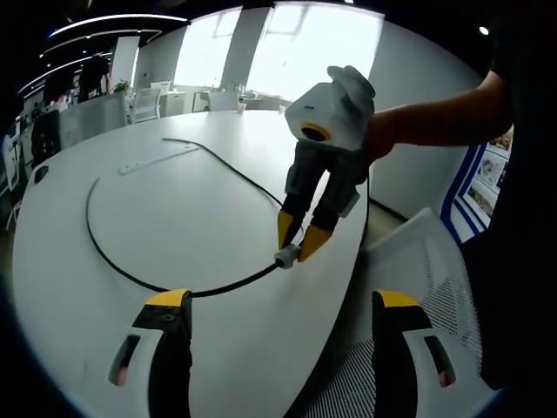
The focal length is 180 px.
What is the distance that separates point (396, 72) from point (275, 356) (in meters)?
2.813

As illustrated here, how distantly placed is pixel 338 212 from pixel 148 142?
0.722m

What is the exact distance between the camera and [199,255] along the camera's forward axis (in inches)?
10.18

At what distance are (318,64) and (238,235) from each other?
2832 mm

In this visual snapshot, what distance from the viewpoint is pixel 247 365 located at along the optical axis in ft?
0.501

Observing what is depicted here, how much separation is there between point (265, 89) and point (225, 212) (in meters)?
3.024

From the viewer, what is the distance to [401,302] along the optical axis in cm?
7.6

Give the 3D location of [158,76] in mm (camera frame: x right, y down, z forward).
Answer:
(-3524, -3870, 3323)

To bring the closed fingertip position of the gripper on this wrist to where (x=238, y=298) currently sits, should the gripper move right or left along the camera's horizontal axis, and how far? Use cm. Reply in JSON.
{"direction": "left", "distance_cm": 6.0}

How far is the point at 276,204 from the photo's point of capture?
419mm

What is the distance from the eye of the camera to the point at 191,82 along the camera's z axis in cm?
310.9

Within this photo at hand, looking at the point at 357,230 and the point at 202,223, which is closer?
the point at 202,223

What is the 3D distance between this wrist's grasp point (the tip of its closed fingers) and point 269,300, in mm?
136

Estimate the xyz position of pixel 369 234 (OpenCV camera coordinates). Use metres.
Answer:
(0.928, 0.252, 1.777)

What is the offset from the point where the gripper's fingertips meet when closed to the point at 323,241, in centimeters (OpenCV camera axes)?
(4.1, -2.6, 7.6)

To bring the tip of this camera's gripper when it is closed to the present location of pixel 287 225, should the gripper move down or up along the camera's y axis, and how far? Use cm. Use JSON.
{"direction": "up", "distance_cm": 4.1}

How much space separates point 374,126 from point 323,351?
0.980 feet

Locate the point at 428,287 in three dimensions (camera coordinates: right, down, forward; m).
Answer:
(0.214, 0.112, 0.186)

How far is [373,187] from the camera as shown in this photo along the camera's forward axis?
229.0 cm

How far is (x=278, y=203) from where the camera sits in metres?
0.423

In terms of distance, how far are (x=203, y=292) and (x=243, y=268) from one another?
72mm

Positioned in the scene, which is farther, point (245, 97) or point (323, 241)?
point (245, 97)

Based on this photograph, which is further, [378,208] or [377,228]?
[378,208]

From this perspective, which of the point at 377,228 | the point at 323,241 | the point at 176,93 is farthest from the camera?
the point at 176,93

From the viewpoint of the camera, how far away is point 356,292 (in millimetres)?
290

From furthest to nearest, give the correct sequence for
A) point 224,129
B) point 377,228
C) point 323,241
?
point 377,228 > point 224,129 > point 323,241

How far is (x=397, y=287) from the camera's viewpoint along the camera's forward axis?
0.785 feet
